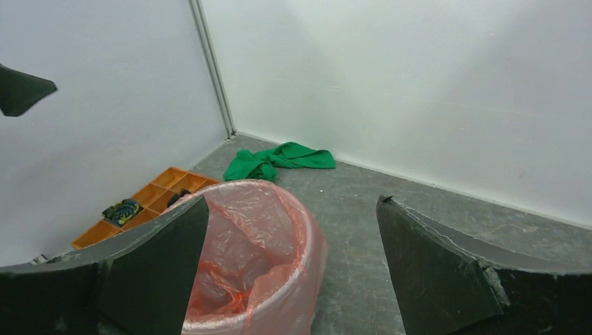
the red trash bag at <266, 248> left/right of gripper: Left
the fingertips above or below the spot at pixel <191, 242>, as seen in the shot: Above
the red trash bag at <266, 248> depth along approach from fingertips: 0.137 m
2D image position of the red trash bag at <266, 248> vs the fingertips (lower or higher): Lower
